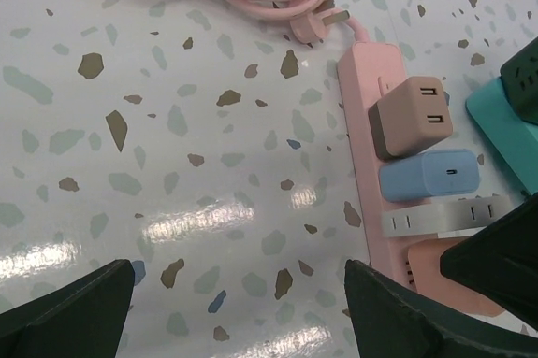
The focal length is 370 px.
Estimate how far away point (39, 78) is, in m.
0.22
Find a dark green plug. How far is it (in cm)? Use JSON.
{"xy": [527, 72], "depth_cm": 28.1}
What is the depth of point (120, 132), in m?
0.23
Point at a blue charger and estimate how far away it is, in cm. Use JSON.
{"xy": [445, 171], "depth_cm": 21.5}
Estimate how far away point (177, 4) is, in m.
0.26
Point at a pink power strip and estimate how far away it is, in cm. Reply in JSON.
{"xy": [370, 68], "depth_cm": 26.8}
